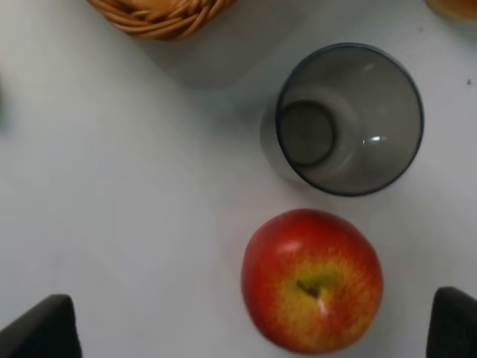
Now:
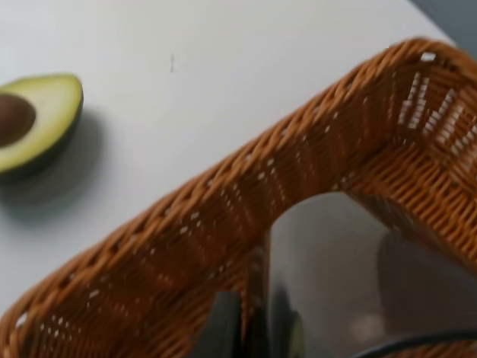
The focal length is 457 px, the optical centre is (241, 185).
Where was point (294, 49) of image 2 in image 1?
out of view
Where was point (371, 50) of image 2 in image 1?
out of view
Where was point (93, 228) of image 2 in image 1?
out of view
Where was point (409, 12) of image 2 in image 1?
out of view
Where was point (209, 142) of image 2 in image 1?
out of view
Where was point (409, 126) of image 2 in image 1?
out of view
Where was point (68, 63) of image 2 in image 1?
out of view
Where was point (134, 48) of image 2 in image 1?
out of view
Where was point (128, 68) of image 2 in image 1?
out of view
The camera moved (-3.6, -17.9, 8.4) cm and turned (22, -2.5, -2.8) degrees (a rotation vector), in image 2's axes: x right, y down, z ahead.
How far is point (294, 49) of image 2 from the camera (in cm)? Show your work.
Match in image 1: out of view, so can't triangulate
Depth ~ 32.8 cm
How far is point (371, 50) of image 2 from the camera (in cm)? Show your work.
Match in image 1: out of view, so can't triangulate
Depth ~ 33.2 cm
